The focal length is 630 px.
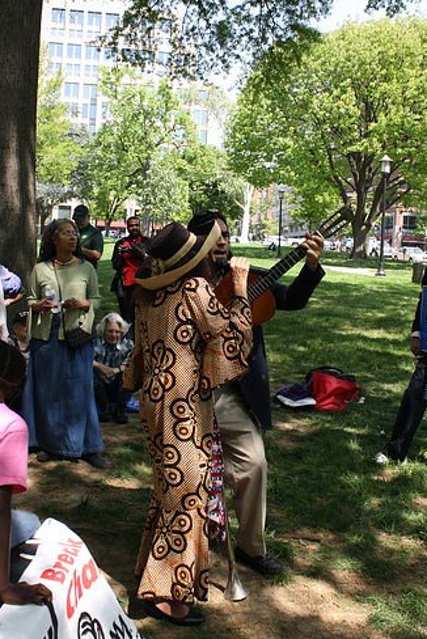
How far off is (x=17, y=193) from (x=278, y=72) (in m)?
10.7

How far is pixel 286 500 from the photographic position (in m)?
4.82

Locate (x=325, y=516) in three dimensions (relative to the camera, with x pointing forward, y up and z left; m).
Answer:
(4.53, -1.39, -0.79)

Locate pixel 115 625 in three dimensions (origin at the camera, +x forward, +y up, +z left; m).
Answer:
(2.35, -1.13, 0.36)

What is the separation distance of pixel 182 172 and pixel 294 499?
2069 inches

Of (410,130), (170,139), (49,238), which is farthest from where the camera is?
(170,139)

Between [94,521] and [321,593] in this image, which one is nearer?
[321,593]

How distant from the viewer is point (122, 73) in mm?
41520

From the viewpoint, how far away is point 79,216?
27.7ft

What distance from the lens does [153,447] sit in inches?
127

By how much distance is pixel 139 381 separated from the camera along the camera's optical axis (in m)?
3.48

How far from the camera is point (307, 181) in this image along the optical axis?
114 ft

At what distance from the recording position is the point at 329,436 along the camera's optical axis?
6.27 metres

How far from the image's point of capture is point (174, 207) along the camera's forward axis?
52.2 m

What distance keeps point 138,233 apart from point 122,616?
6.73 metres

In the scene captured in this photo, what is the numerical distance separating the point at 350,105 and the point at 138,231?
2573cm

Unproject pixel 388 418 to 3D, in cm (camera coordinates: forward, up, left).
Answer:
(694, -107, -189)

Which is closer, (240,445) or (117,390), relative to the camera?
(240,445)

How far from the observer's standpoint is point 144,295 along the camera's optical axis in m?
3.26

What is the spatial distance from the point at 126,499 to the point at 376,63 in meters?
31.3

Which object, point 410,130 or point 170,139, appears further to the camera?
point 170,139

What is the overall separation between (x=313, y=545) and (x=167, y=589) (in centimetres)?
135

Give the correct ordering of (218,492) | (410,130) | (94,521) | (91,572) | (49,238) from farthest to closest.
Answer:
(410,130), (49,238), (94,521), (218,492), (91,572)
